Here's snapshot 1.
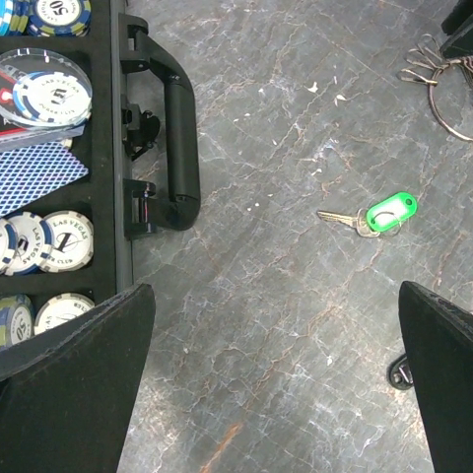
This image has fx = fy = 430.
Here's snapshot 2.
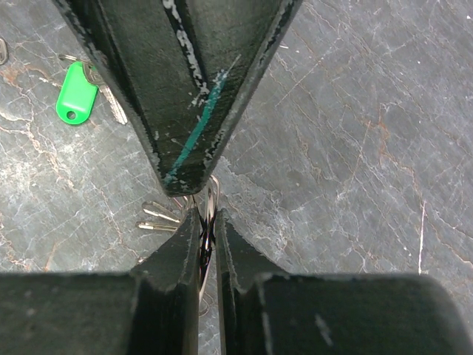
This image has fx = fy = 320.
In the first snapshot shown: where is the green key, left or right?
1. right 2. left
1
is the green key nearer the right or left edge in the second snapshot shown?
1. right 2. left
2
